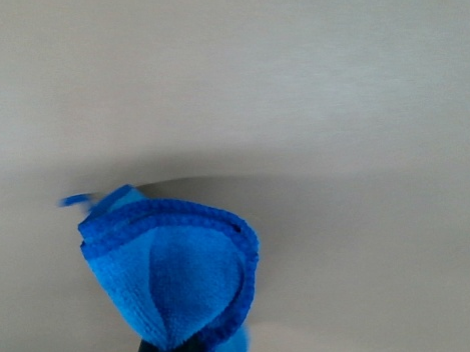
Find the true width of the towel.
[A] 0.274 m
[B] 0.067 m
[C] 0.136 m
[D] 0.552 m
[B]
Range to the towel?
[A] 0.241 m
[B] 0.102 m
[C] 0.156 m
[C]
